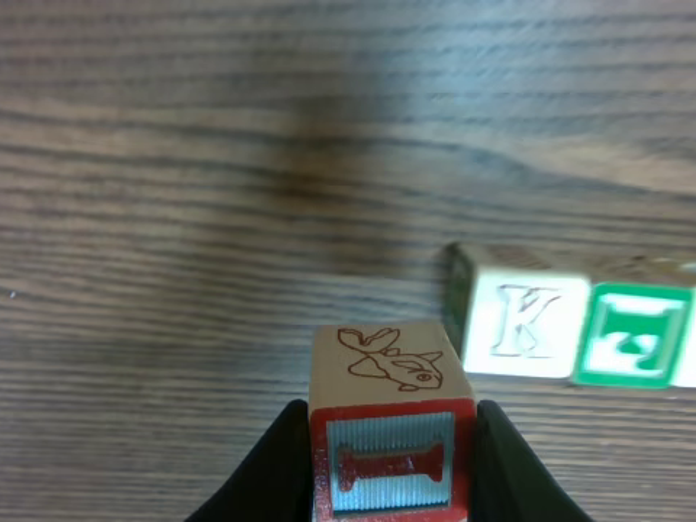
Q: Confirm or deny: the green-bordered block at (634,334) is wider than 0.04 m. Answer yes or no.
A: no
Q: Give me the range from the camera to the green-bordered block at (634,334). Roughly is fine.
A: 0.12 m from the camera.
